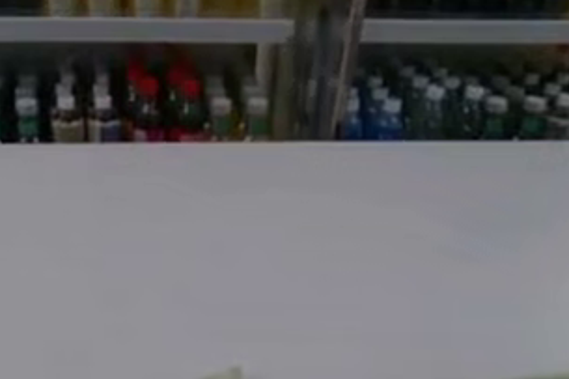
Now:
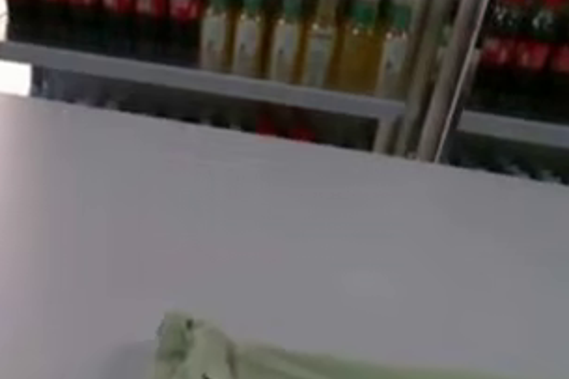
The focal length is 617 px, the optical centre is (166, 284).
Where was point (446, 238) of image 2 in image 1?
[532, 305]
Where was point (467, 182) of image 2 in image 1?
[479, 170]
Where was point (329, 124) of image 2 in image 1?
[206, 51]
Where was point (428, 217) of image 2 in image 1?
[482, 263]
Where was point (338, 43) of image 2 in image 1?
out of view
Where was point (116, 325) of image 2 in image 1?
out of view
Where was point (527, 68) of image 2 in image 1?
out of view
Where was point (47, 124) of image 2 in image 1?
out of view
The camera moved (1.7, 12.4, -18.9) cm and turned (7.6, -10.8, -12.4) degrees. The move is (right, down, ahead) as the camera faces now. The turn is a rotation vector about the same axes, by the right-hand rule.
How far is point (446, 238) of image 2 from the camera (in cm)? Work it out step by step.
In image 1: (532, 305)
Lens distortion: small
Corrected for the turn = (532, 305) rotated by (-7.6, 10.8, 12.4) degrees = (697, 503)
Shift in y = 503 - 238 = 265 px
Pixels from centre = 503 - 284 = 219 px
Depth = (focal length * move down - pixels from centre * move ahead) / shift = (617 * 12.4 - 219 * (-18.9)) / 265 = (7650.8 - (-4139.1)) / 265 = 11789.9 / 265 = 44.5 cm
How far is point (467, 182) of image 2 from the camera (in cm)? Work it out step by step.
In image 1: (479, 170)
Lens distortion: small
Corrected for the turn = (479, 170) rotated by (-7.6, 10.8, 12.4) degrees = (649, 335)
Shift in x = 649 - 467 = 182 px
Pixels from centre = 649 - 166 = 483 px
Depth = (focal length * move right - pixels from centre * move ahead) / shift = (617 * 1.7 - 483 * (-18.9)) / 182 = (1048.9 - (-9128.7)) / 182 = 10177.6 / 182 = 55.9 cm
